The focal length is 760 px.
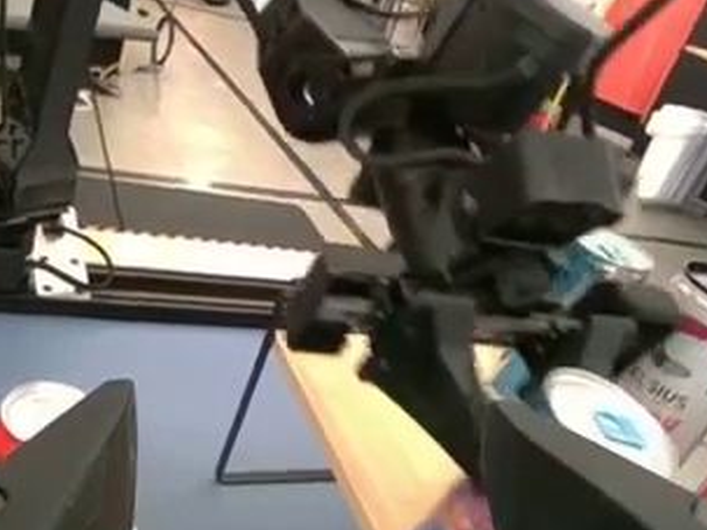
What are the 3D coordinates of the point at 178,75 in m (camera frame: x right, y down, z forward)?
(-1.018, -1.088, 4.347)

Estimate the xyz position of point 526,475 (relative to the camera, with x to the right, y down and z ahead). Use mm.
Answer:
(21, 26, 96)

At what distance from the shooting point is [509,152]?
329mm

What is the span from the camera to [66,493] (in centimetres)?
6.7

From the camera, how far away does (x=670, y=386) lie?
40.6cm

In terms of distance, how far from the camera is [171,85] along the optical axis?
4139mm

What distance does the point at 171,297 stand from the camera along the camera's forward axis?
0.765 m

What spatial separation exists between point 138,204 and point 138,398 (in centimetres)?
224.9

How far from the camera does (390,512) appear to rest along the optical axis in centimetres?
40.1

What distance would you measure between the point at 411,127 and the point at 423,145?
0.014 m

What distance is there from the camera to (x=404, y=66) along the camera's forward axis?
386mm

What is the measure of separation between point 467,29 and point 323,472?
38.9 centimetres

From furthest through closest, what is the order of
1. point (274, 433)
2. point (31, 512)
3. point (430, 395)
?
1. point (274, 433)
2. point (430, 395)
3. point (31, 512)

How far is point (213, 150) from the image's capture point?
3468mm

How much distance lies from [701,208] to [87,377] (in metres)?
4.919

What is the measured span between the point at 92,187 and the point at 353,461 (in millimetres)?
2569

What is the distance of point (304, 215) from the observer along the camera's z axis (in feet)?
10.358

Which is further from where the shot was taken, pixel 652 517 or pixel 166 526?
pixel 166 526

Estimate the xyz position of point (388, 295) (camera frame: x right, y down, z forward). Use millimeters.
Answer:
(14, 13, 324)

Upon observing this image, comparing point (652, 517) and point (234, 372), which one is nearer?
point (652, 517)

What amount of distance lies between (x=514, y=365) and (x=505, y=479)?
0.928 feet

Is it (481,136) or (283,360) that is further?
(283,360)

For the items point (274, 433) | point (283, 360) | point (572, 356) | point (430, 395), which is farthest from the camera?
point (274, 433)
